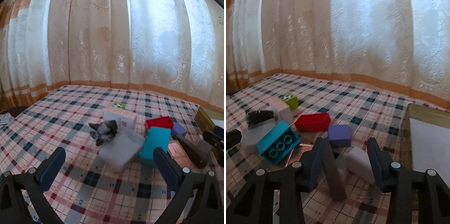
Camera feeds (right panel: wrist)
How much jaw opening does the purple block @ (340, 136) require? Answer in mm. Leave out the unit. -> 40
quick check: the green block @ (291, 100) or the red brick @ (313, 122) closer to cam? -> red brick
